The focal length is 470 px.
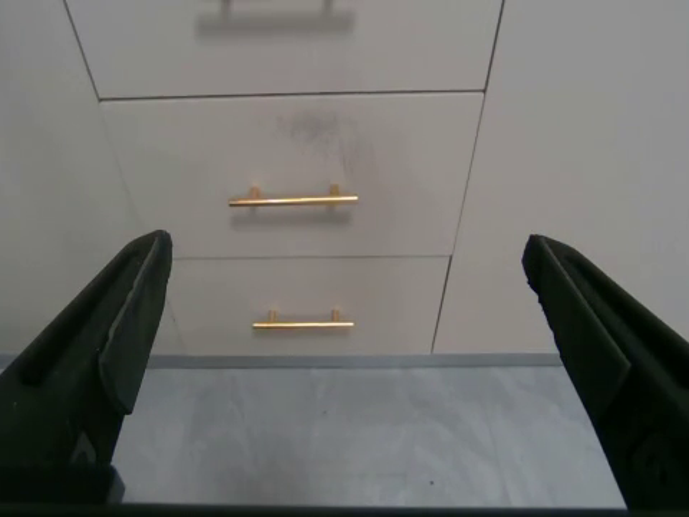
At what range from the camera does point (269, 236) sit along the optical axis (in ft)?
2.040

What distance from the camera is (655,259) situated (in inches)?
27.40

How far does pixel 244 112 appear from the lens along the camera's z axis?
0.504 meters

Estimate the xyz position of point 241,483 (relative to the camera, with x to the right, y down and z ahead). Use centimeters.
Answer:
(-16.2, 35.3, 72.6)

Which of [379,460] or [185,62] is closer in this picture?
[185,62]

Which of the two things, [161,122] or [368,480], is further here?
[368,480]

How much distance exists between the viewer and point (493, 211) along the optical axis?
61.9cm

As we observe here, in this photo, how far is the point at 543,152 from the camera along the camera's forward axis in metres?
0.563

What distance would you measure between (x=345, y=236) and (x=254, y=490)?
1.392 ft

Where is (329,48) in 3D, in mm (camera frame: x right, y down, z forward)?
(-16, -209, 465)

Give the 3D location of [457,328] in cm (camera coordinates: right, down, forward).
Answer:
(18.3, 11.4, 78.3)

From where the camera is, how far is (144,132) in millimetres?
509

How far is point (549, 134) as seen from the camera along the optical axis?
546 millimetres

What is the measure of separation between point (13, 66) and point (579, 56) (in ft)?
1.870

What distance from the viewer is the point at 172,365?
2.793 feet

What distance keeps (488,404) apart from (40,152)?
0.776 m

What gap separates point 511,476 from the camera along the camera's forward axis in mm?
752

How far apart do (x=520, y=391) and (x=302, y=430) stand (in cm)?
39.4

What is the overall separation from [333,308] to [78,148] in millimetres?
410

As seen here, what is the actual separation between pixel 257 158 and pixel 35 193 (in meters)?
0.280
